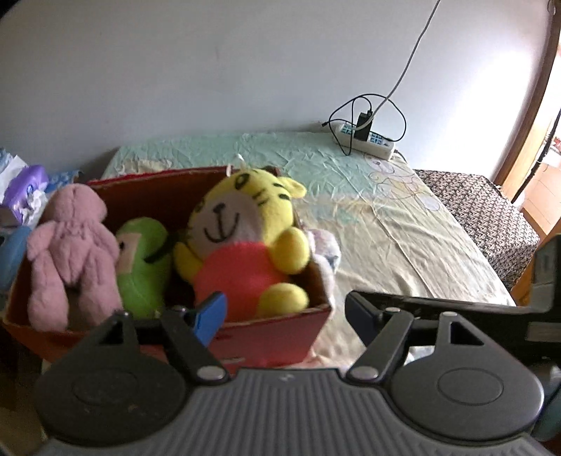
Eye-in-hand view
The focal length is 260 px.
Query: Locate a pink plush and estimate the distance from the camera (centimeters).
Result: 70,245, 15.9 cm
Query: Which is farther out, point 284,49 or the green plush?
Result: Point 284,49
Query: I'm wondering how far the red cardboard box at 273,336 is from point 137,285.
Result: Around 12.5 cm
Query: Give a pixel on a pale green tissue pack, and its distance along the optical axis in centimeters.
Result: Not found
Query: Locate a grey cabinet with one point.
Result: Grey cabinet not visible
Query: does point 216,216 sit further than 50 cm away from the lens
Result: No
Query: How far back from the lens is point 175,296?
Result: Around 24.1 cm
